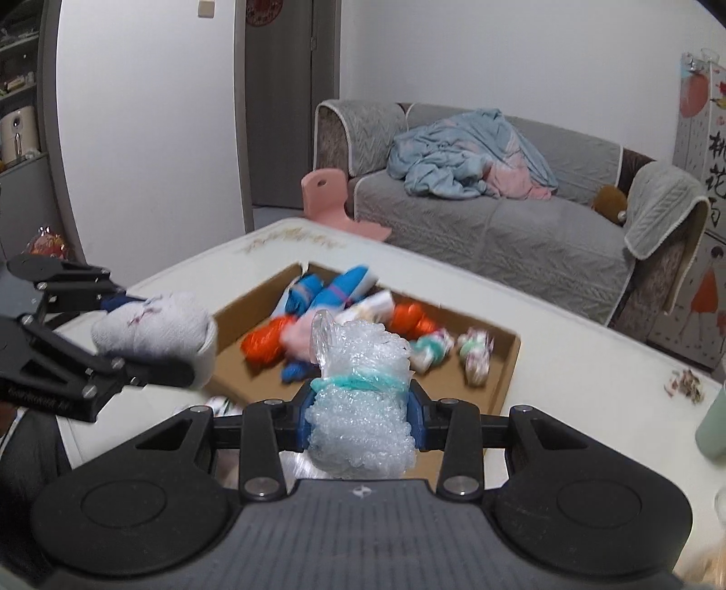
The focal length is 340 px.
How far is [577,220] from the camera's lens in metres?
0.979

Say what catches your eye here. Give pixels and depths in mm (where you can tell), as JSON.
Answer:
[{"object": "grey sofa", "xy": [499, 223], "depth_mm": 977}, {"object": "box", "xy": [508, 363], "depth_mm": 287}, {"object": "pink stool", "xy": [331, 200], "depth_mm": 1160}, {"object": "bubble-wrap roll", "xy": [361, 404]}]

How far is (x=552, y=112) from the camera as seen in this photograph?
44.38 inches

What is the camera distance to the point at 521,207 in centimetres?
103.5

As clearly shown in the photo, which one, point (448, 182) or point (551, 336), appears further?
point (448, 182)

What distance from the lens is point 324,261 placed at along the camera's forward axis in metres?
0.528

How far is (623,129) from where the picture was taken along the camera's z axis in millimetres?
960

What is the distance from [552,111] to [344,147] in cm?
94.0

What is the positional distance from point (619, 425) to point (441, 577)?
368 mm

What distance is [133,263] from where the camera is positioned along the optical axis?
104.7 centimetres

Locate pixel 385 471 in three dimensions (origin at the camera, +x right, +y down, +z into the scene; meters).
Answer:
(0.007, 0.050, 0.103)

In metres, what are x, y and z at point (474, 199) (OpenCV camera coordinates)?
(0.376, -0.398, 1.065)

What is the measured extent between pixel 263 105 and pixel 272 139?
0.226 meters

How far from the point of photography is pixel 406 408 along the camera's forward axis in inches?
4.49

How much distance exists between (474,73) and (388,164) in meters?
0.673

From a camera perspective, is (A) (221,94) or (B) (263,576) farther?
(A) (221,94)

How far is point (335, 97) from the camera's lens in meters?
1.576

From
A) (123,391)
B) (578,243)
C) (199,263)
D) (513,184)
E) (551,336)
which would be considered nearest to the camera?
(123,391)
